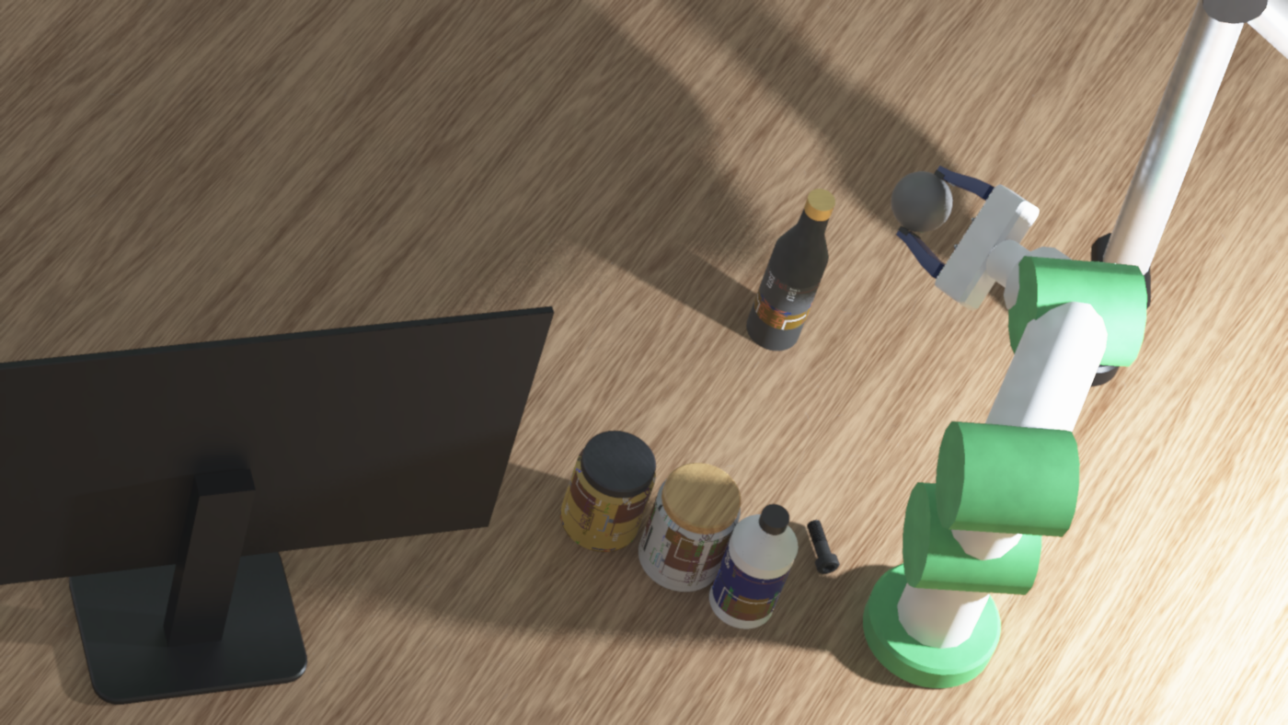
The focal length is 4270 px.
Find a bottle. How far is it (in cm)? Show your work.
Pixel: (754, 569)
Endpoints: (724, 553), (786, 577)
Apparent span = √((786 - 724)² + (577 - 553)²) = 66 px
True span ≈ 6.8 cm
Depth = focal length × true span / apparent span = 4270 × 6.8 / 66 = 439.9 cm
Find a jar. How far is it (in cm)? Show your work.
Pixel: (690, 527)
Endpoints: (668, 588), (713, 465)
Apparent span = √((713 - 668)² + (588 - 465)²) = 131 px
True span ≈ 14.1 cm
Depth = focal length × true span / apparent span = 4270 × 14.1 / 131 = 459.6 cm
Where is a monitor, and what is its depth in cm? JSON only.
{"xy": [246, 479], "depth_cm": 408.7}
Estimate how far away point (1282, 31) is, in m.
4.263
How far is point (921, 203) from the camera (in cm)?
460.6
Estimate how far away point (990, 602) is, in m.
4.483
